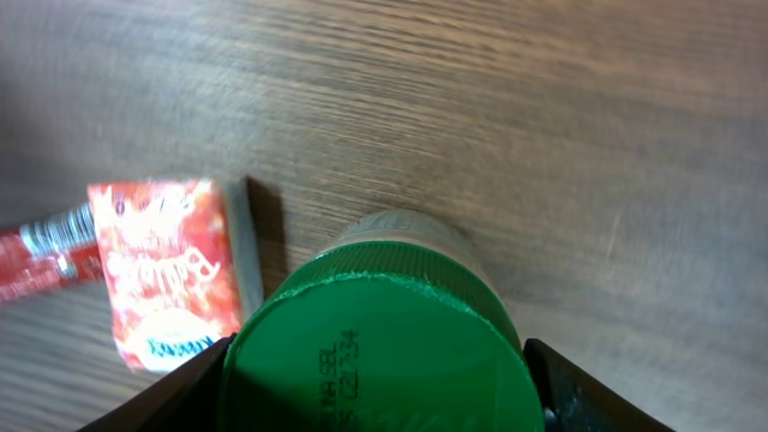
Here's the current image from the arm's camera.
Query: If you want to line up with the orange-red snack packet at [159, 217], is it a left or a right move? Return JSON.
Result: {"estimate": "left"}
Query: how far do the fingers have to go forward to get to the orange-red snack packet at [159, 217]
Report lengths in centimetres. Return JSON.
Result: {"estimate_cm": 5.1}
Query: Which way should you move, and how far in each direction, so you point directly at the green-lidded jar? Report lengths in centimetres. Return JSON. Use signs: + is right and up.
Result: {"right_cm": 0.0, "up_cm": 1.8}
